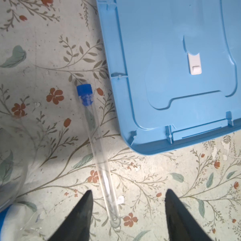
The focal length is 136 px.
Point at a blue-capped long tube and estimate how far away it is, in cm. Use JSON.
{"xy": [97, 146], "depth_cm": 16.1}
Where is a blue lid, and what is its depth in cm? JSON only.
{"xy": [185, 83], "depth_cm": 18.6}
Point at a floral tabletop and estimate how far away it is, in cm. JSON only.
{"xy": [228, 177], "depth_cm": 22.2}
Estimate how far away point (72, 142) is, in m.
0.153
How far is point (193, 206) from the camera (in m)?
0.204
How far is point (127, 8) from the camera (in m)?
0.159
